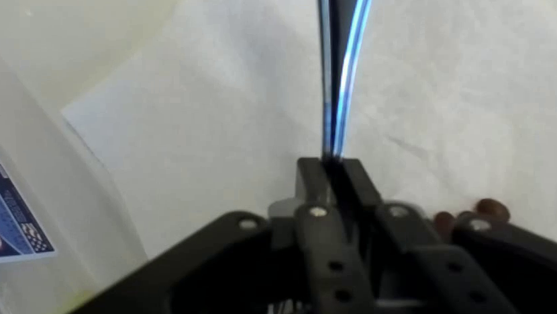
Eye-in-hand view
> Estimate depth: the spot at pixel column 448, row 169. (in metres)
Around 0.189 m
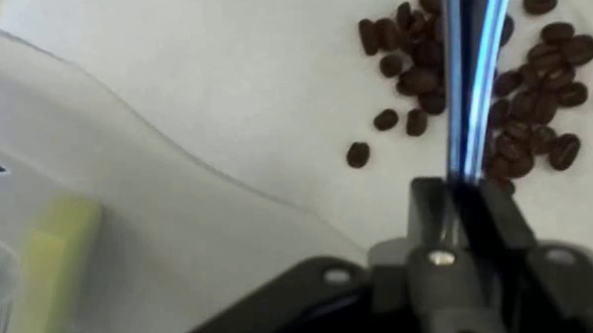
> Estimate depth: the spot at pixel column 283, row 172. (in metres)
Around 0.268 m
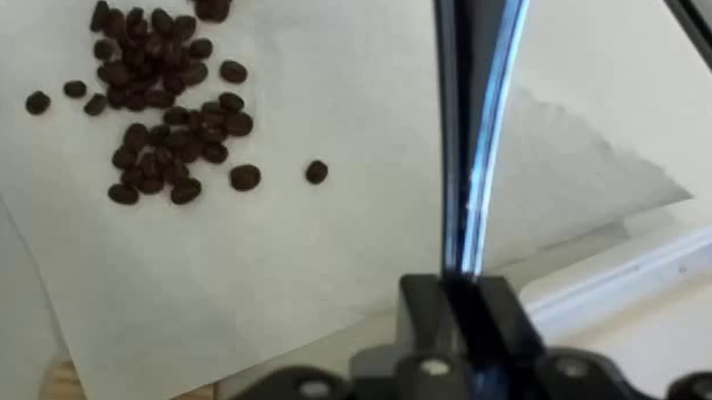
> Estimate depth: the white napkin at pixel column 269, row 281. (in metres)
Around 0.322 m
